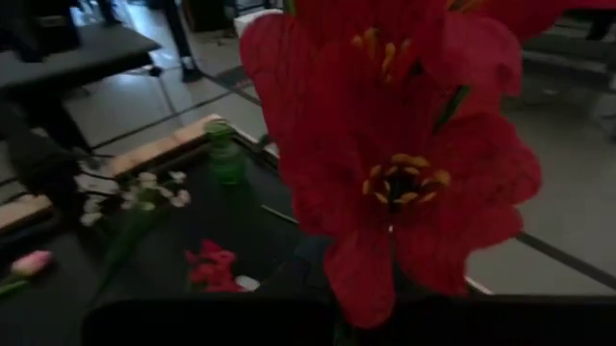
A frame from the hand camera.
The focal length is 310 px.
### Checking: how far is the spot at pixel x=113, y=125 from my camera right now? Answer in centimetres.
approximately 270.4 cm

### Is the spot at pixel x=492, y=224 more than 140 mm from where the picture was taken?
nope

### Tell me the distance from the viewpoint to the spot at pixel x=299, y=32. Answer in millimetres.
approximately 65 mm

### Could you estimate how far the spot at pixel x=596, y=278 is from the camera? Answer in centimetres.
approximately 133.8 cm

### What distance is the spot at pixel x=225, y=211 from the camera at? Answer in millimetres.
approximately 605 mm

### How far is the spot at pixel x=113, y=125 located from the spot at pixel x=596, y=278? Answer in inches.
approximately 132.6 in

